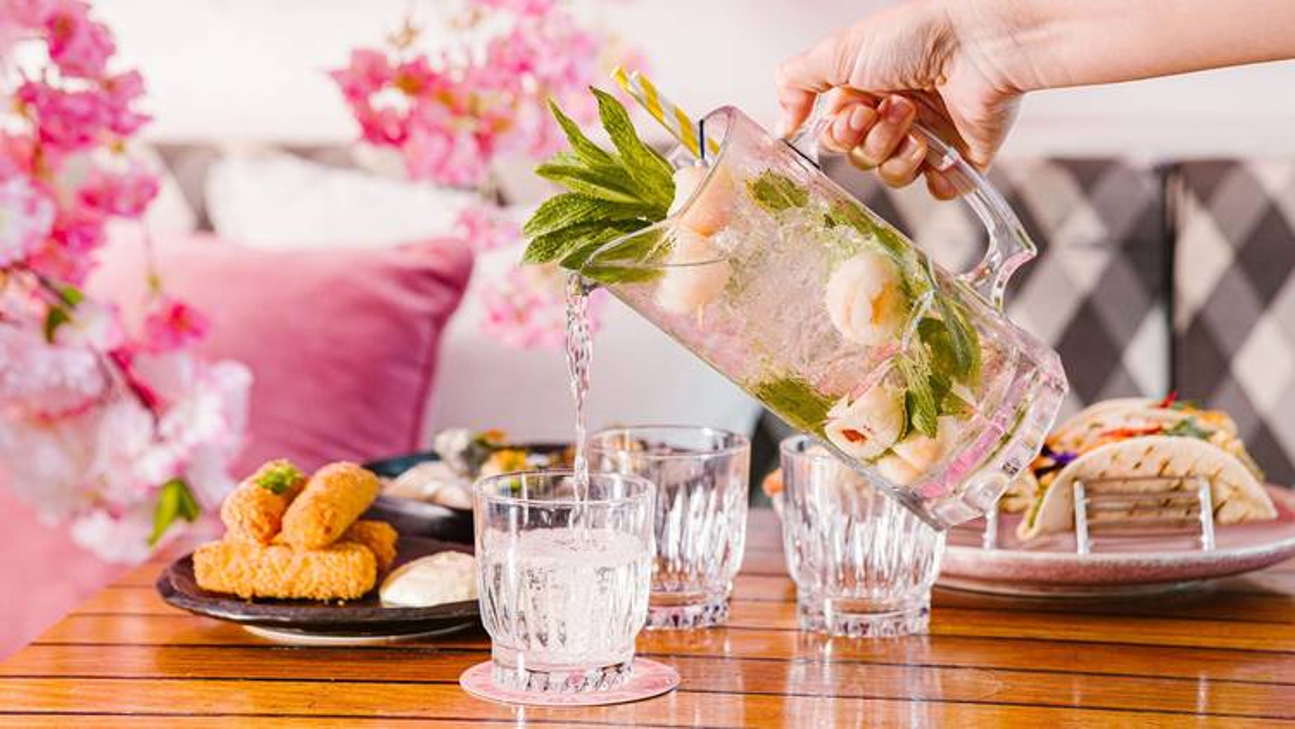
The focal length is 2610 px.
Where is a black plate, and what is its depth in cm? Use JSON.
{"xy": [320, 612], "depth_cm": 142.9}
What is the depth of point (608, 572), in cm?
134.9
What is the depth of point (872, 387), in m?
1.299
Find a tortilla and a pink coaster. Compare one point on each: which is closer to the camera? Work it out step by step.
Tortilla: pixel (1156, 463), depth ≈ 159.7 cm
Pink coaster: pixel (627, 693), depth ≈ 136.0 cm
Comparison: 136.0 < 159.7
Answer: pink coaster
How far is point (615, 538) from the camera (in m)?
1.356
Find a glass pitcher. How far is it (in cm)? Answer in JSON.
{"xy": [846, 318], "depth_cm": 128.1}
